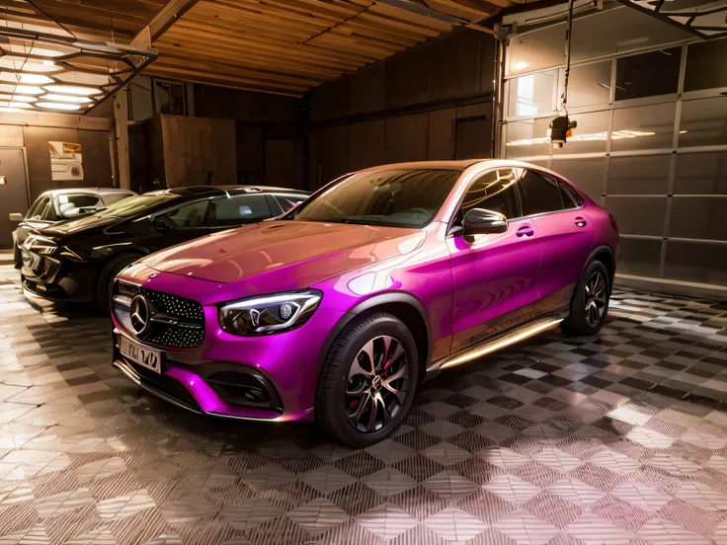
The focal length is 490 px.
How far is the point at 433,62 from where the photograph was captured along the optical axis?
1048 centimetres

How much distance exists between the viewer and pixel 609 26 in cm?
748

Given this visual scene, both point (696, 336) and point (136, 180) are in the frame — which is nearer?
point (696, 336)

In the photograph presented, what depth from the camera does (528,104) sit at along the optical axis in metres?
8.77

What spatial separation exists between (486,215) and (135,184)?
500 inches

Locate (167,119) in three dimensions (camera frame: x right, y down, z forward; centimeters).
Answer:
(-473, -368, 1172)

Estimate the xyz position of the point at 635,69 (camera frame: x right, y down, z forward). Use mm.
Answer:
(4078, -3042, 7273)

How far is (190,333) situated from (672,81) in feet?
24.9

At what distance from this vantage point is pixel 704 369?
12.3ft

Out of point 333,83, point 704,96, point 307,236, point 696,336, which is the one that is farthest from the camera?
point 333,83

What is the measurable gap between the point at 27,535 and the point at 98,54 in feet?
21.5

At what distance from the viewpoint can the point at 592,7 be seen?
7.55m

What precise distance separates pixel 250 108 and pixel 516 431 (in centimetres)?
1285

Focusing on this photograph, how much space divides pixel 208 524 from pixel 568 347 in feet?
10.8

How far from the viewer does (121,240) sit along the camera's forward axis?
4863 mm

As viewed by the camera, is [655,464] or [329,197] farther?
[329,197]

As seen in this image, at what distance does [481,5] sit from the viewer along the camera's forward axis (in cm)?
818

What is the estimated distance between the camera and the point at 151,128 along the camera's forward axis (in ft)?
40.5

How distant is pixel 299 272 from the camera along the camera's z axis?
7.39 ft

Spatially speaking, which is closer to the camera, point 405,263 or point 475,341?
point 405,263

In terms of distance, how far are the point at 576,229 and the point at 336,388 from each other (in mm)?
2637

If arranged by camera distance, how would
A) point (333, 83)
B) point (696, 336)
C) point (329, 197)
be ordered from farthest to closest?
point (333, 83)
point (696, 336)
point (329, 197)

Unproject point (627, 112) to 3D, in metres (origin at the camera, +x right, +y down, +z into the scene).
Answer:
(4.00, -2.43, 7.35)
